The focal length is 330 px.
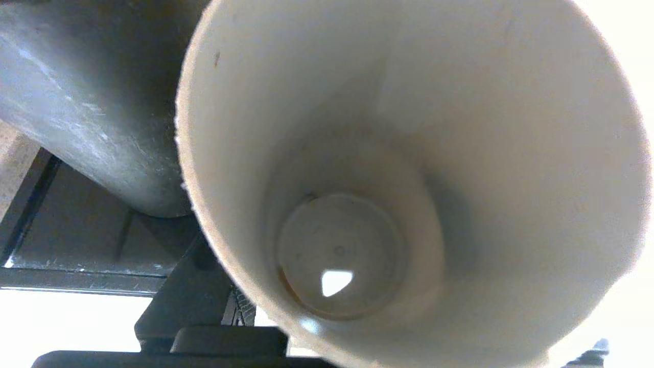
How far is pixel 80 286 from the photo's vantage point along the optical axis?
0.189 metres
